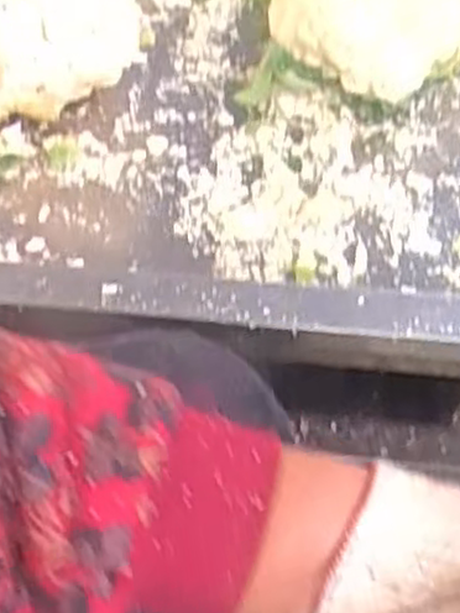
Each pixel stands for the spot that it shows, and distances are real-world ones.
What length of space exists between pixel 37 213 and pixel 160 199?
0.298 ft

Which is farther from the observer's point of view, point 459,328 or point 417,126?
point 417,126

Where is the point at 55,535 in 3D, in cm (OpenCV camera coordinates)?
(-5.8, 7.6, 29.6)

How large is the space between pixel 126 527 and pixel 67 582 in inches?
1.02

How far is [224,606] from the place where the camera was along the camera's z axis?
0.324 meters

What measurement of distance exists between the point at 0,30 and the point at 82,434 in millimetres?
414

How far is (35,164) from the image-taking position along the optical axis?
2.194 ft

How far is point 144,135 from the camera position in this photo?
69.0 centimetres

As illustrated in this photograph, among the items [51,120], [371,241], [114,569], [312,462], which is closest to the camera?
[114,569]

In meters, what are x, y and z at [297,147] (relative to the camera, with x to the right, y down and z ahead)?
(0.053, -0.126, 0.678)

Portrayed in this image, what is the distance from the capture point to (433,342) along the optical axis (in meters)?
0.492

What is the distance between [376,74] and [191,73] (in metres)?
0.171

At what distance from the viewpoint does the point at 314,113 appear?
0.701 m

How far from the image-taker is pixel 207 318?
1.657ft

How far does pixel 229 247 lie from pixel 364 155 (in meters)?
0.144

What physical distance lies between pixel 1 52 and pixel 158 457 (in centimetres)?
40.9

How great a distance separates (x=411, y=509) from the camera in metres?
0.313

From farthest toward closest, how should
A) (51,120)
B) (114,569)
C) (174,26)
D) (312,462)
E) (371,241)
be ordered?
(174,26)
(51,120)
(371,241)
(312,462)
(114,569)

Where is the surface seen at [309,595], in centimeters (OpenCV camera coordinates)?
(2.8, 10.2, 31.6)

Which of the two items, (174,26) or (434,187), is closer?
(434,187)

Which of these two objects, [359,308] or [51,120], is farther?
[51,120]

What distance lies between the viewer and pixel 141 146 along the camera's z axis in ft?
2.233

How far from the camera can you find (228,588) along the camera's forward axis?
1.048ft
